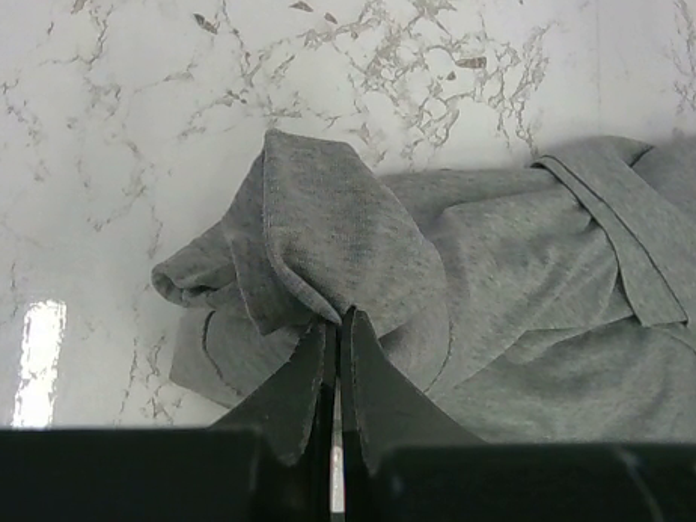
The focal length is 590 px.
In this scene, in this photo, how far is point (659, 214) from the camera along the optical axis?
1.258 ft

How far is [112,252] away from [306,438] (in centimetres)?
27.4

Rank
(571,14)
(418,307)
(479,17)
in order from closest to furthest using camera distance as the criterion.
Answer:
(418,307) < (479,17) < (571,14)

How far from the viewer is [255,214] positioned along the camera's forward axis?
16.4cm

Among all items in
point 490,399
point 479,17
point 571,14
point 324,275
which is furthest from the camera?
point 571,14

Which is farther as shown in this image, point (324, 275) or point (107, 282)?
point (107, 282)

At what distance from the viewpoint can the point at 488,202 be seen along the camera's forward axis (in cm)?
34.9

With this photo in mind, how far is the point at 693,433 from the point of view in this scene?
41.6cm

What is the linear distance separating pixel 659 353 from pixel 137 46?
387 millimetres

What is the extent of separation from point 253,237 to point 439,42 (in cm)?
29.9

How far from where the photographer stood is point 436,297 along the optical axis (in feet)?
0.582

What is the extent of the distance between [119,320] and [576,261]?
10.57 inches

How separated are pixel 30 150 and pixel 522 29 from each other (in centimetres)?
34.2

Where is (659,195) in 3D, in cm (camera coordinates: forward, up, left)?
(38.9, 4.4, -20.7)

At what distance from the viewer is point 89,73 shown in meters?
0.326

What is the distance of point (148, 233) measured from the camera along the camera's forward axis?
0.326 m

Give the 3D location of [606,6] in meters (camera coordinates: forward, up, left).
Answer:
(0.466, 0.203, -0.207)

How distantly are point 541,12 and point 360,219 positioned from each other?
1.189ft

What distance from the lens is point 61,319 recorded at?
1.005 feet

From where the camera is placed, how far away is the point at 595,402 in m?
0.381

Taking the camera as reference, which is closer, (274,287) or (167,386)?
(274,287)

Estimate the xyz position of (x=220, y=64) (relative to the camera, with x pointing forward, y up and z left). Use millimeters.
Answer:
(352, 118, 77)

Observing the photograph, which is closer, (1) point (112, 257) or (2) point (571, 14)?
(1) point (112, 257)
